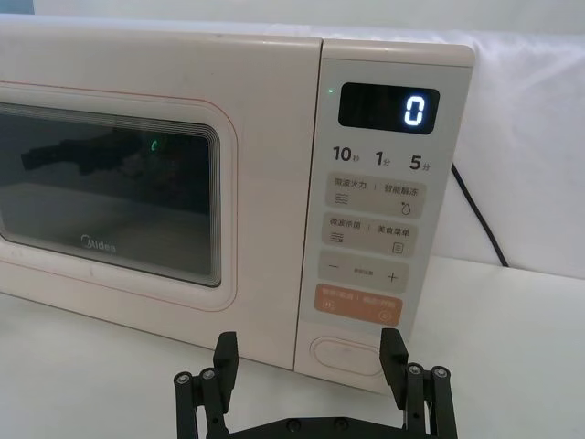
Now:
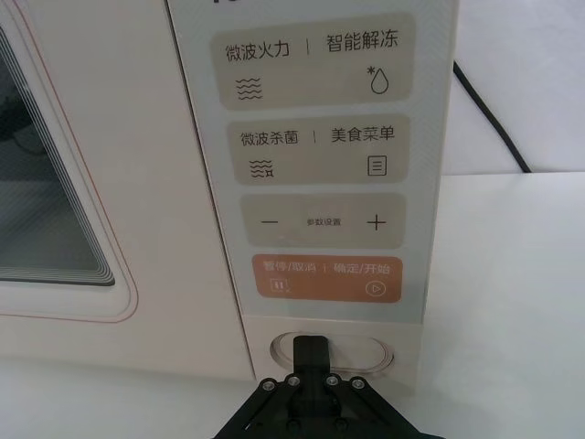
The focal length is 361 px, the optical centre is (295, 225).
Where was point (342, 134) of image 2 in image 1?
[383, 229]
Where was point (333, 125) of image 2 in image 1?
[380, 224]
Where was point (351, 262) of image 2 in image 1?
[373, 298]
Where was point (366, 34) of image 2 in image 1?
[403, 188]
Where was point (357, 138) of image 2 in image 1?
[390, 232]
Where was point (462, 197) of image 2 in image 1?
[451, 275]
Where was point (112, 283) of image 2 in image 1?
[217, 285]
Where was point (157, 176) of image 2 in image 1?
[276, 229]
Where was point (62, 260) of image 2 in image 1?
[190, 265]
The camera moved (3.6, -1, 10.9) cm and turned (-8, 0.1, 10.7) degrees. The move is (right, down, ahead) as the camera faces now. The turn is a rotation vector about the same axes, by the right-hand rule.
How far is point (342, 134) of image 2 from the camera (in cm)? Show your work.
In image 1: (383, 229)
Lens distortion: small
Corrected for the turn = (383, 229) rotated by (8, -0.1, -10.7) degrees = (378, 162)
Shift in x = 378 - 342 = 36 px
Pixels from centre = 378 - 295 = 83 px
Depth = (focal length × move right - pixels from centre × move ahead) / shift = (361 × 3.6 - 83 × 10.9) / 36 = (1299.6 - 904.7) / 36 = 394.9 / 36 = 11.0 cm
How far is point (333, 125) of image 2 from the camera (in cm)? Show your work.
In image 1: (380, 224)
Lens distortion: small
Corrected for the turn = (380, 224) rotated by (8, -0.1, -10.7) degrees = (374, 158)
Shift in x = 374 - 333 = 41 px
Pixels from centre = 374 - 295 = 79 px
Depth = (focal length × move right - pixels from centre × move ahead) / shift = (361 × 3.6 - 79 × 10.9) / 41 = (1299.6 - 861.1) / 41 = 438.5 / 41 = 10.7 cm
